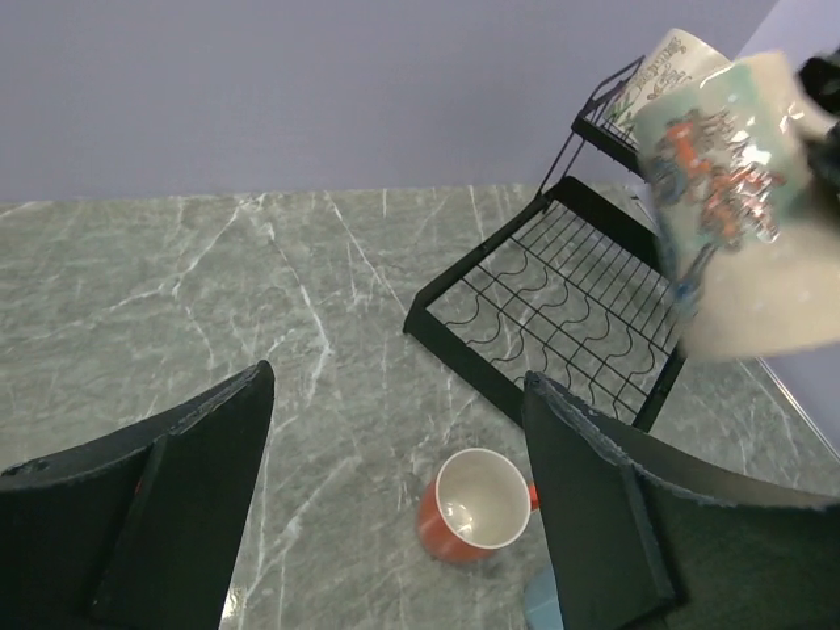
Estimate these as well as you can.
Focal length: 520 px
Prompt: Suppose a lens blur is added that grows stronger with distance from the camera. Which of the cream mug at <748, 223> or the orange mug at <479, 502> would be less blurred?
Response: the cream mug

Prompt: Which way do you tap the cream mug at <748, 223>, left or right in this view, to close the gap between it and the orange mug at <479, 502>?
Response: left

Prompt: Looking from the camera, where would a wedge on the orange mug at <479, 502> stop it from drifting sideways into the cream mug at <748, 223>, right or left?
Response: right

Prompt: If the cream mug at <748, 223> and the orange mug at <479, 502> swapped places, would the cream mug at <748, 223> end up closer to the camera than it is now?
Response: no

